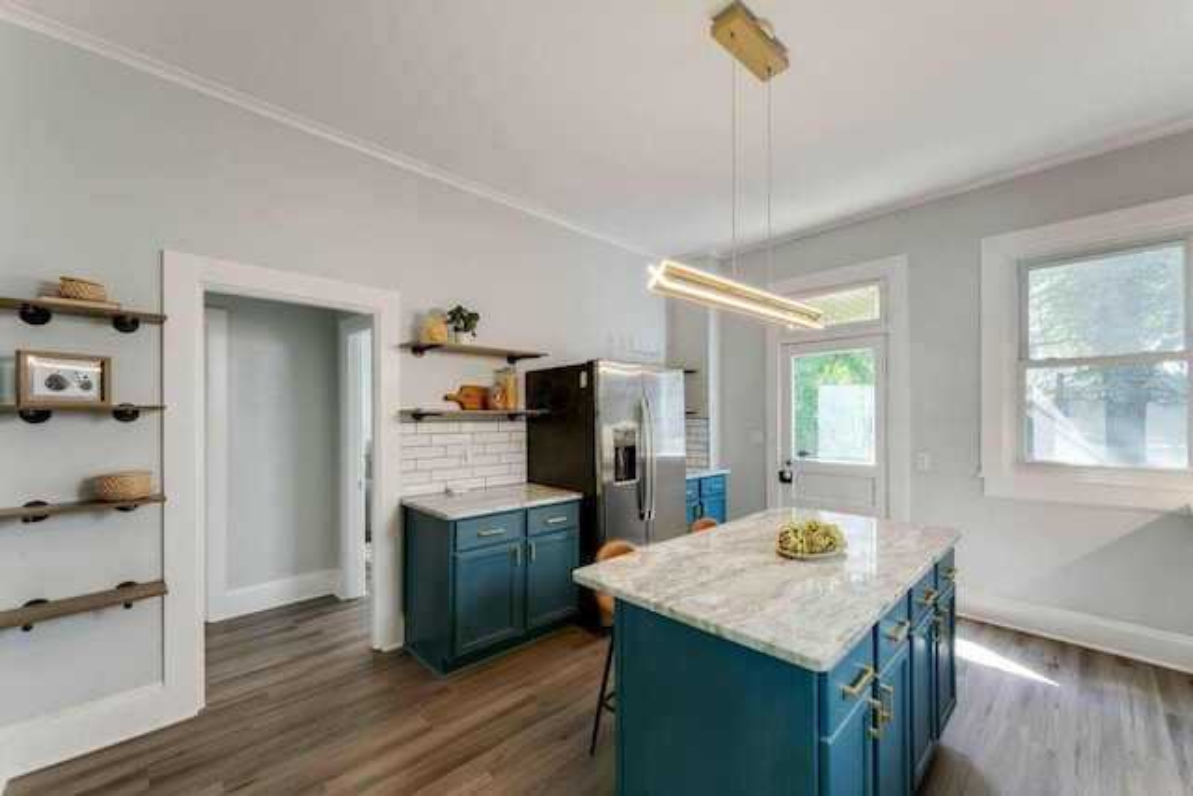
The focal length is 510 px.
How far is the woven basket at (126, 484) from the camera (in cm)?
212.9
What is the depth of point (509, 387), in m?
3.525
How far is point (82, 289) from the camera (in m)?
2.044
